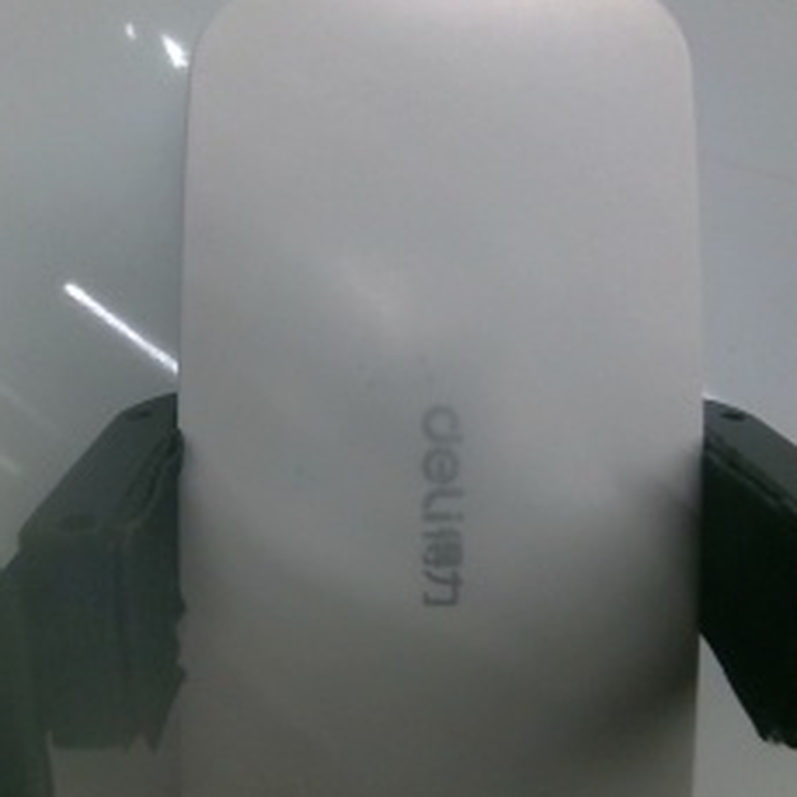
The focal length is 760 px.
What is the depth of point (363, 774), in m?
0.085
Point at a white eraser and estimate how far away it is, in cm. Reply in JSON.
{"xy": [440, 388], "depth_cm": 8.6}
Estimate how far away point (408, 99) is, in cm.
8.8
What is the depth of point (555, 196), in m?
0.087
